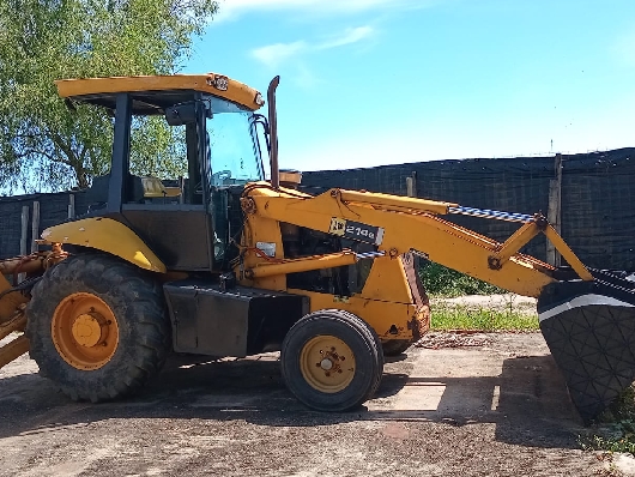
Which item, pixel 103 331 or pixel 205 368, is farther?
pixel 205 368

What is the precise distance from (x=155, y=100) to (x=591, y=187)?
344 inches

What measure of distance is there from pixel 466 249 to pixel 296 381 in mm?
1726

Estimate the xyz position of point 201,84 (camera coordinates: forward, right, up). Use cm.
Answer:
(654, -98, 131)

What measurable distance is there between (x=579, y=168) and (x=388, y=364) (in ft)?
23.3

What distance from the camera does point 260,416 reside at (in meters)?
5.90

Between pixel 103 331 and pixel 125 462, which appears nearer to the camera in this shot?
pixel 125 462

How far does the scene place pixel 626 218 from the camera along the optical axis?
1285 centimetres

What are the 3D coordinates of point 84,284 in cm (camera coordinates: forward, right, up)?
(649, -198, -39)

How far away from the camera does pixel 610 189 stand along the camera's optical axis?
1298 cm

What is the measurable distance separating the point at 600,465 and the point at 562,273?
1.91 meters

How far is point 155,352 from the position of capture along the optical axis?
634cm

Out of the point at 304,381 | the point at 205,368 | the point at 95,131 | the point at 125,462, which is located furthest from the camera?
the point at 95,131

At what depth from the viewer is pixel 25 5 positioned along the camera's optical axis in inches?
752

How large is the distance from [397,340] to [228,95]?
8.70ft

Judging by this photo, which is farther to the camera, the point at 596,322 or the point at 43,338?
the point at 43,338

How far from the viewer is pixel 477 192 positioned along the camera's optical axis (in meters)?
14.0

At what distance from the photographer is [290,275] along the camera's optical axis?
267 inches

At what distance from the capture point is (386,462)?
185 inches

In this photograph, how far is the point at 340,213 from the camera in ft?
21.7

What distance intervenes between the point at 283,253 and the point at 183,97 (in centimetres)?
161

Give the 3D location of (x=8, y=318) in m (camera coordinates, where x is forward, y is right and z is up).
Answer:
(7.28, -2.94, -0.76)

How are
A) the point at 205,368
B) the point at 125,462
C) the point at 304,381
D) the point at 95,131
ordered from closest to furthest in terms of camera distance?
the point at 125,462, the point at 304,381, the point at 205,368, the point at 95,131
